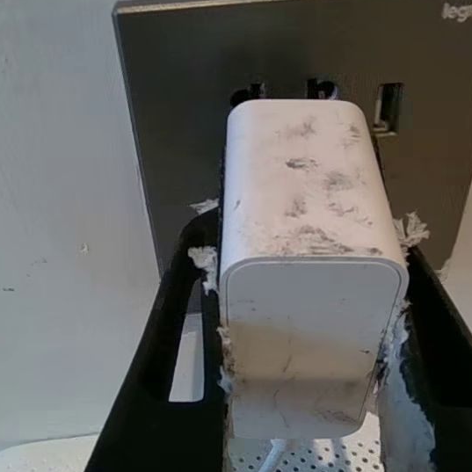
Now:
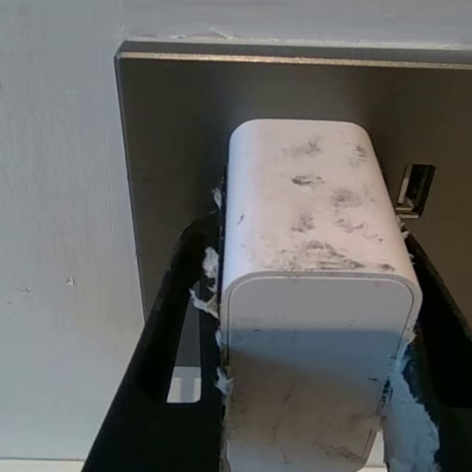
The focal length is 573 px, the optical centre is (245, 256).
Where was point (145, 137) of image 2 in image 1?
[145, 87]
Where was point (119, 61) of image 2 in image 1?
[117, 17]
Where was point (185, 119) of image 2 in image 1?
[179, 66]
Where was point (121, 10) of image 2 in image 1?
out of view
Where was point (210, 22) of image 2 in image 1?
out of view
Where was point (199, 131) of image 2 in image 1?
[193, 75]
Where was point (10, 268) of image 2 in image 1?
[27, 240]
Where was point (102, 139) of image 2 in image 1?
[103, 99]
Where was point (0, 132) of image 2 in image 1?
[9, 104]
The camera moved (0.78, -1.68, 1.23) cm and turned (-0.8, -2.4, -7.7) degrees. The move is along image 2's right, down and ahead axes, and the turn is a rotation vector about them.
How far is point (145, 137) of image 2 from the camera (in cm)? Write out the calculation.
Match in image 1: (145, 87)
Lens distortion: small
Corrected for the turn = (145, 87) rotated by (0.8, 2.4, 7.7) degrees = (193, 69)
Disparity in y = 69 - 137 = -68 px
Pixels from centre = 69 - 256 = -187 px
Depth = (focal length · move down - pixels from centre · move ahead) / disparity = (573 · (-1.68) - (-187) · 1.23) / (-68) = (-962.64 - (-230.01)) / (-68) = -732.63 / (-68) = 10.8 cm
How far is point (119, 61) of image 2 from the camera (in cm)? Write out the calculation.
Match in image 1: (117, 17)
Lens distortion: small
Corrected for the turn = (117, 17) rotated by (0.8, 2.4, 7.7) degrees = (175, -4)
Disparity in y = -4 - 61 = -65 px
Pixels from centre = -4 - 256 = -260 px
Depth = (focal length · move down - pixels from centre · move ahead) / disparity = (573 · (-1.68) - (-260) · 1.23) / (-65) = (-962.64 - (-319.8)) / (-65) = -642.84 / (-65) = 9.9 cm
